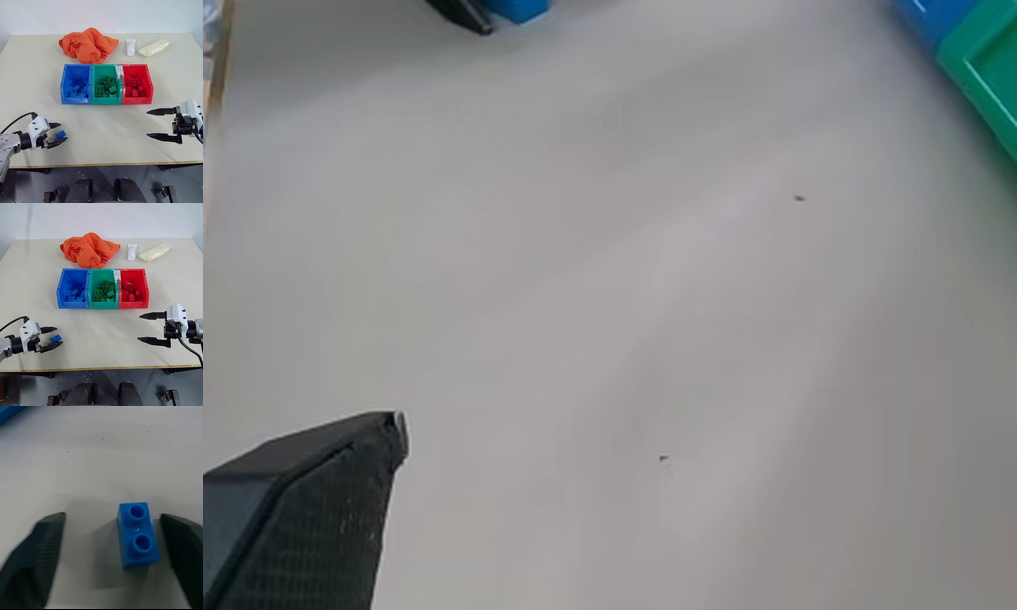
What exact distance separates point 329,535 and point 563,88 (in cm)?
27.7

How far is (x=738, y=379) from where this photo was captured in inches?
9.41

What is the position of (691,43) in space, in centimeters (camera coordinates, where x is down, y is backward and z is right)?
(-9.9, -36.0, 3.1)

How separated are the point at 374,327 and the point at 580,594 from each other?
10.2 cm

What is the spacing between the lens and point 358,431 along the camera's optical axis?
94 mm

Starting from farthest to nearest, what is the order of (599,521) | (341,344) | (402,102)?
1. (402,102)
2. (341,344)
3. (599,521)

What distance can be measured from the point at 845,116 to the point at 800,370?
0.383 feet

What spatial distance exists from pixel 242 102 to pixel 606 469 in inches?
7.99

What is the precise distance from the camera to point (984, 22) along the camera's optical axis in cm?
27.0

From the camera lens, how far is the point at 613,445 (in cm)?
22.7

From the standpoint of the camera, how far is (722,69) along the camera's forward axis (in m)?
0.34

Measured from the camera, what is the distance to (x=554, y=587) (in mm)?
200

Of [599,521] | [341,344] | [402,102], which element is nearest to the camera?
[599,521]

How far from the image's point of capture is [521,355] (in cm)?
25.1

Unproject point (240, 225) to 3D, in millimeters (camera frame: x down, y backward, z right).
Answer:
(-23, -292, -111)

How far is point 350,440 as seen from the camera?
0.09 m

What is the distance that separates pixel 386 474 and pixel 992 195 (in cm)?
23.5

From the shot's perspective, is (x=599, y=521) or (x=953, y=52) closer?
(x=599, y=521)

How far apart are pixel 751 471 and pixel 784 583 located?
0.098 feet

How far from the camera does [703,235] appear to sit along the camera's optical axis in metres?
0.28

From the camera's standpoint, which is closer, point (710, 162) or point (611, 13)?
point (710, 162)

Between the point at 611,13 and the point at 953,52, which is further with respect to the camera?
the point at 611,13

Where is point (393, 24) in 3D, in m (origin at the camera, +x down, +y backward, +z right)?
(-0.109, -0.380, -0.084)
